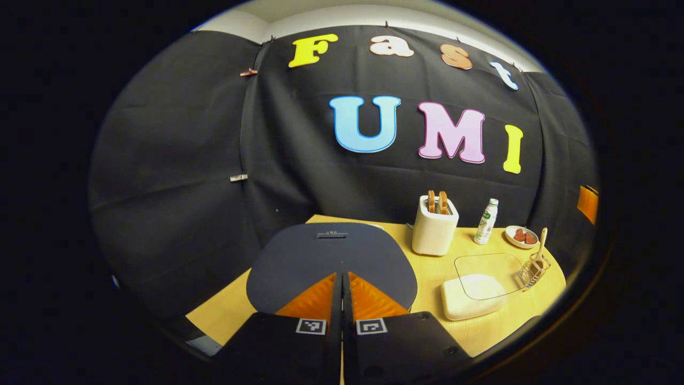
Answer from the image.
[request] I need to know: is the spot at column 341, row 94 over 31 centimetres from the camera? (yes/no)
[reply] Yes.
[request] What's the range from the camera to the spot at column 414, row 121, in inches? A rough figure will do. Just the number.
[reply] 26
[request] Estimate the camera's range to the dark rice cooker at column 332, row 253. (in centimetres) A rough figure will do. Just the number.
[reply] 22
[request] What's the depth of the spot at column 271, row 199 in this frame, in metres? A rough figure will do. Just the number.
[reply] 0.91
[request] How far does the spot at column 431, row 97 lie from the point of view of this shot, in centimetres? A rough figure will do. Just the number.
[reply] 60
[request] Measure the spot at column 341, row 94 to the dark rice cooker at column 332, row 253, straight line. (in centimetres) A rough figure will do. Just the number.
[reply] 79
